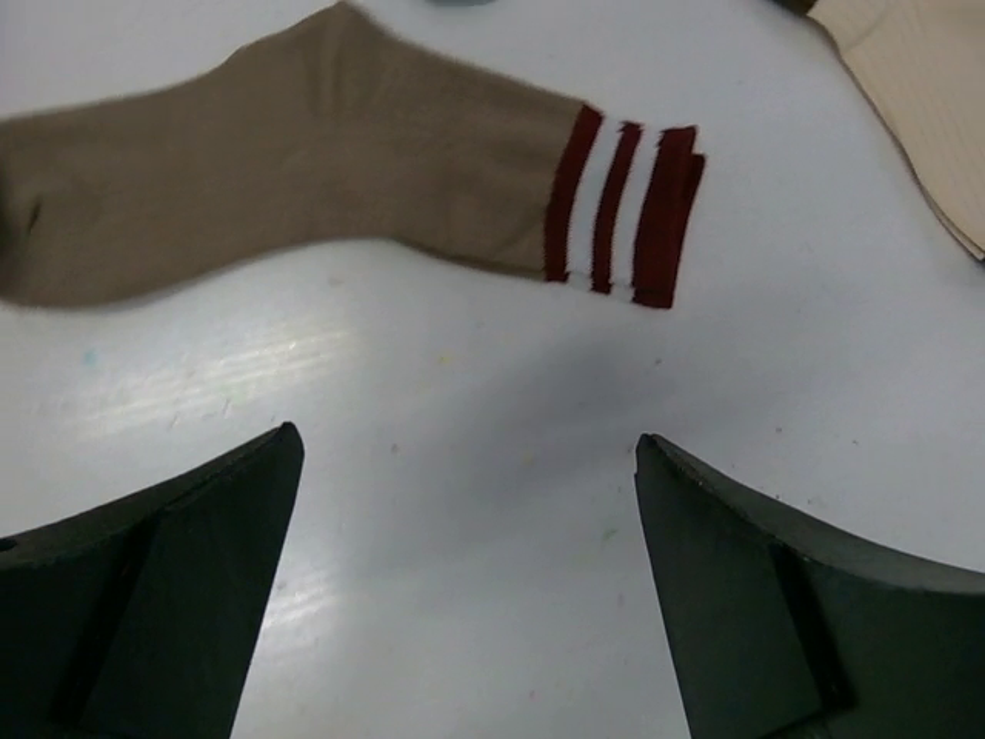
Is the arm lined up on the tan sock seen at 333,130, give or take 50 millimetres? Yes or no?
No.
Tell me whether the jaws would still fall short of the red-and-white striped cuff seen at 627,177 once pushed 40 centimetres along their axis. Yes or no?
No.
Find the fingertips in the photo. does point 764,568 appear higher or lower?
Lower.
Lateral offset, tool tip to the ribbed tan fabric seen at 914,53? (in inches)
Right by 7.9 inches.
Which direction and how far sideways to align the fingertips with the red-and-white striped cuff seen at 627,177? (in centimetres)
Right by 6.4 centimetres.
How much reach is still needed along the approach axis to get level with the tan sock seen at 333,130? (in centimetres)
Approximately 15.3 centimetres.
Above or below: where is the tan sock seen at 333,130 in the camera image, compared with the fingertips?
Above.
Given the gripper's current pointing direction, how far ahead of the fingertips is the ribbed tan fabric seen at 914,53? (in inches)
Approximately 8.4 inches.
